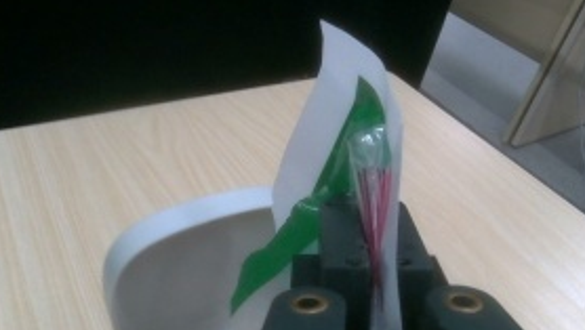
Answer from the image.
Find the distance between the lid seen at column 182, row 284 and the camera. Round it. 15cm
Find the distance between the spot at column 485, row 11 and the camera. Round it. 167cm
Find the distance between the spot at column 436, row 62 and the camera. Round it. 226cm
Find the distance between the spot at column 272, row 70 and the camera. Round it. 108cm
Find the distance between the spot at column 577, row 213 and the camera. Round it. 46cm
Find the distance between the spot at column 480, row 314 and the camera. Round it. 6cm
